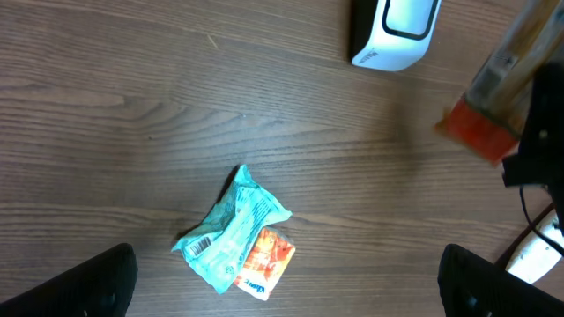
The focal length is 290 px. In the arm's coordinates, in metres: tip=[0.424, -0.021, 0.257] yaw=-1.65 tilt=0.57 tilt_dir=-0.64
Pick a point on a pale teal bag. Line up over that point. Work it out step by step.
Pale teal bag: at (214, 246)
Spot straight below the gripper: (211, 190)
Offset right in the picture ≈ 0.002 m
Offset up in the picture ≈ -0.061 m
Picture right, in the arm's axes = (cos(yaw), sin(yaw)) = (cos(-1.65), sin(-1.65)) = (-0.079, -0.997)
Picture up, in the arm's axes = (-sin(yaw), cos(yaw)) = (0.997, -0.079)
Move = offset right × picture right + offset up × picture up = 0.002 × (-0.079, -0.997) + (-0.061) × (0.997, -0.079) = (-0.061, 0.003) m
New position = tip + move = (0.424, -0.021) + (-0.061, 0.003) = (0.363, -0.018) m
Length of the move = √((-0.061)² + 0.003²) = 0.061 m
Lined up before the move (within 0.02 m)? 0.061 ≥ 0.02, so no
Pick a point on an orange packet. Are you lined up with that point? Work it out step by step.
Orange packet: at (273, 251)
Spot straight below the gripper: (211, 190)
Offset right in the picture ≈ 0.071 m
Offset up in the picture ≈ -0.072 m
Picture right, in the arm's axes = (cos(yaw), sin(yaw)) = (cos(-1.65), sin(-1.65)) = (-0.079, -0.997)
Picture up, in the arm's axes = (-sin(yaw), cos(yaw)) = (0.997, -0.079)
Move = offset right × picture right + offset up × picture up = 0.071 × (-0.079, -0.997) + (-0.072) × (0.997, -0.079) = (-0.077, -0.065) m
New position = tip + move = (0.424, -0.021) + (-0.077, -0.065) = (0.347, -0.086) m
Length of the move = √((-0.077)² + (-0.065)²) = 0.101 m
Lined up (within 0.02 m)? 0.101 ≥ 0.02, so no
